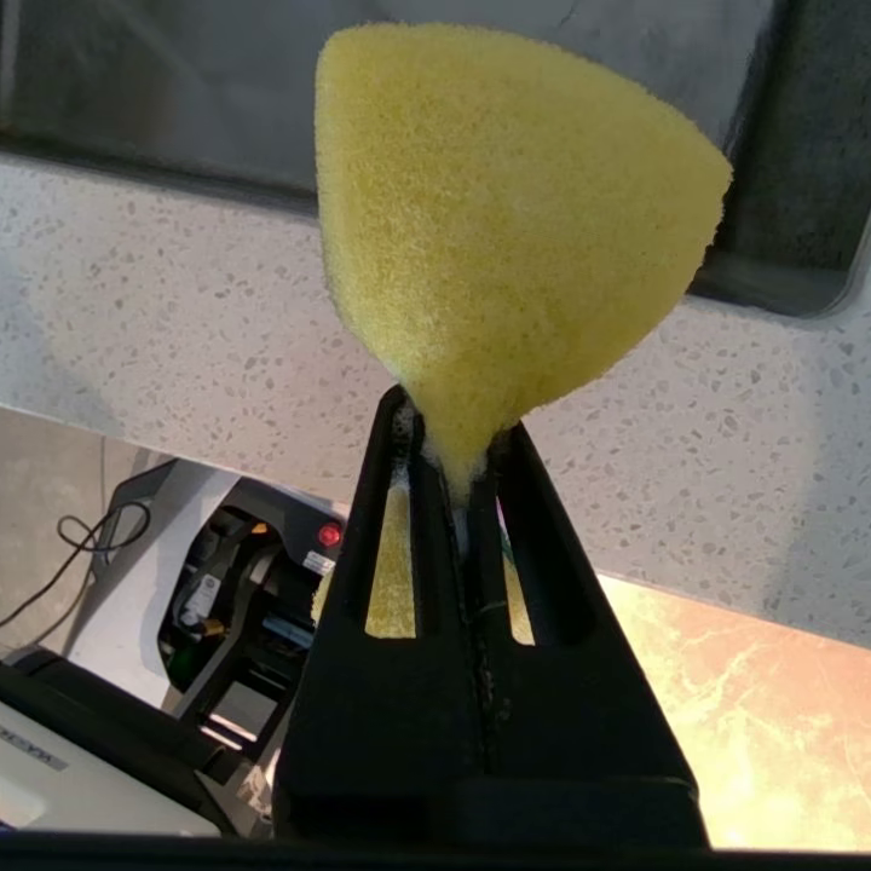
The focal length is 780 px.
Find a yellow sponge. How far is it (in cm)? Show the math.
Pixel: (520, 183)
Endpoints: (342, 317), (614, 73)
Size in pixels = √((614 − 342)² + (317 − 73)²) = 365 px
Physical size ≈ 5.2 cm
Distance = focal length × physical size ÷ size in pixels = 780 × 5.2 ÷ 365 = 11.1 cm
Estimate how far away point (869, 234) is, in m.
0.243
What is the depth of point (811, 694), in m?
1.078
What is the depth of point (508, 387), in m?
0.111
